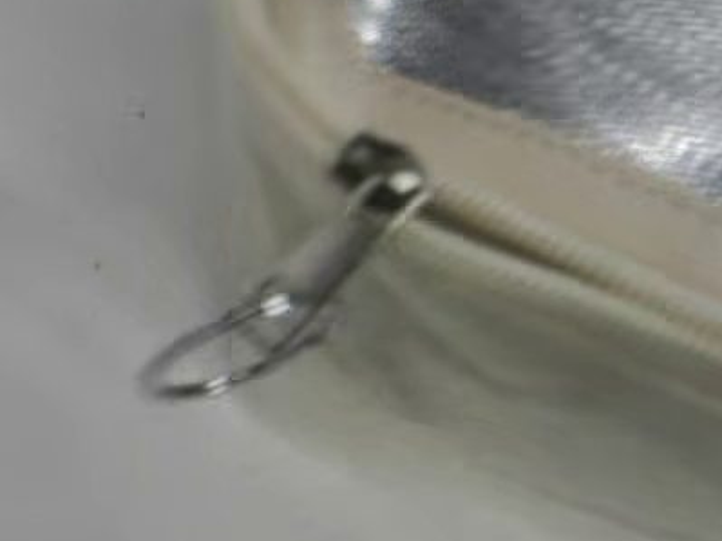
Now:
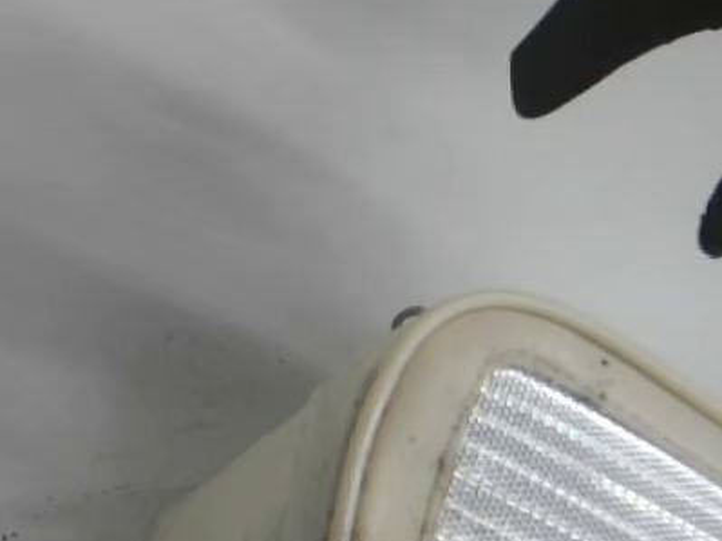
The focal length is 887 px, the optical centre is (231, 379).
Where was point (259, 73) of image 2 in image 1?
out of view
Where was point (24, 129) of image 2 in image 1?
out of view
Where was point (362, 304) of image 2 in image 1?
out of view
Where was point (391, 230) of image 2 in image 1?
out of view
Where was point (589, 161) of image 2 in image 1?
out of view
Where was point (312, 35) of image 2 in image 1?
out of view
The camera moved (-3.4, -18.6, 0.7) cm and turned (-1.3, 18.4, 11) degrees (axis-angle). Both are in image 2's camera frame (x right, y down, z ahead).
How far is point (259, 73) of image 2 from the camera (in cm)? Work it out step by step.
In image 1: out of view, so can't triangulate
Estimated depth ≈ 35.4 cm
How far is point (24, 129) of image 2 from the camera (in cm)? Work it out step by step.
In image 1: out of view, so can't triangulate
Estimated depth ≈ 32.0 cm
